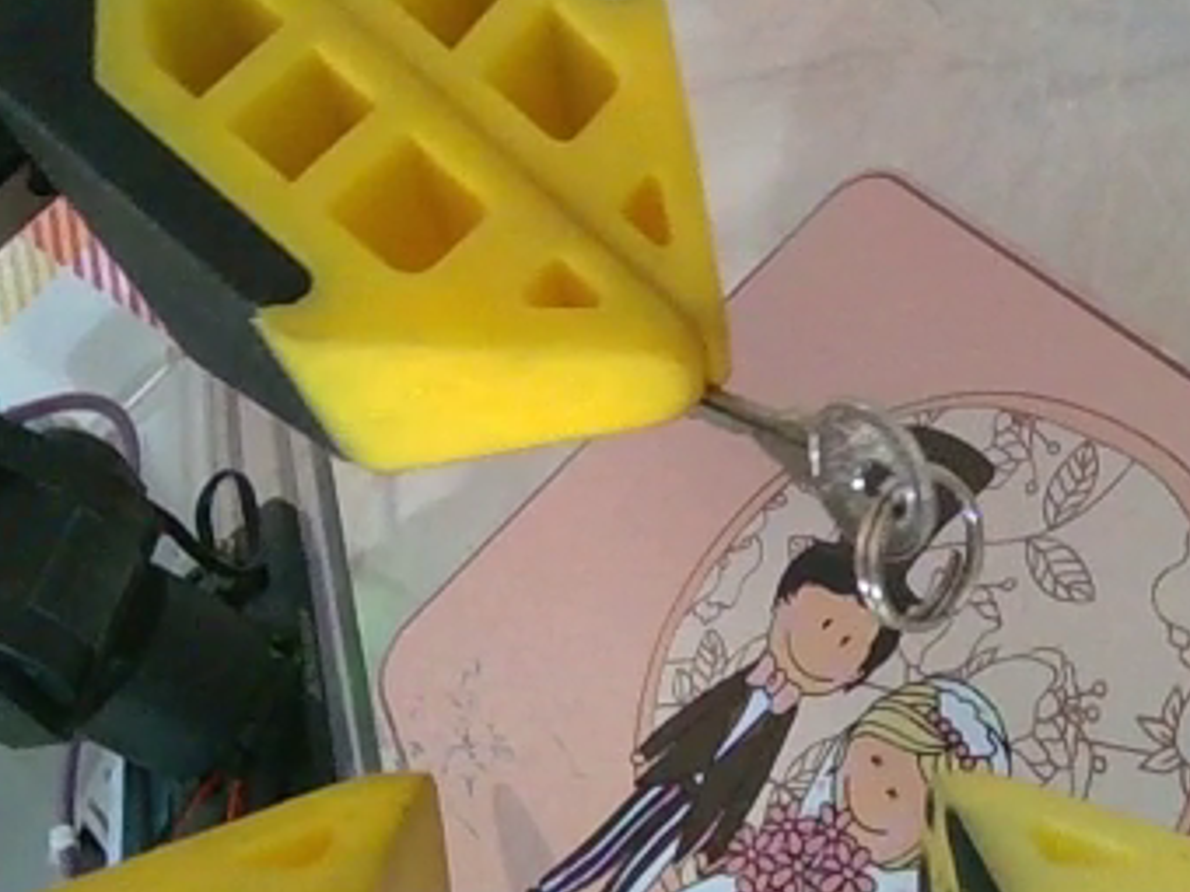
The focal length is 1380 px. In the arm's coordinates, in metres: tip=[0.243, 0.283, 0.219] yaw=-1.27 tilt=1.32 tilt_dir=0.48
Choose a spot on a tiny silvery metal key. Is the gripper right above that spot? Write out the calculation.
Tiny silvery metal key: pixel (841, 452)
Where the gripper would land: below the picture
Offset right in the picture ≈ 0.010 m
Offset up in the picture ≈ 0.038 m
Picture right, in the arm's axes = (cos(yaw), sin(yaw)) = (cos(-1.27), sin(-1.27)) = (0.296, -0.955)
Picture up, in the arm's axes = (-sin(yaw), cos(yaw)) = (0.955, 0.296)
Move = offset right · picture right + offset up · picture up = 0.010 · (0.296, -0.955) + 0.038 · (0.955, 0.296) = (0.039, 0.002) m
Target = tip + move = (0.243, 0.283) + (0.039, 0.002) = (0.282, 0.285) m
Distance to move = √(0.039² + 0.002²) = 0.039 m
Lined up (within 0.02 m)? 0.039 ≥ 0.02, so no
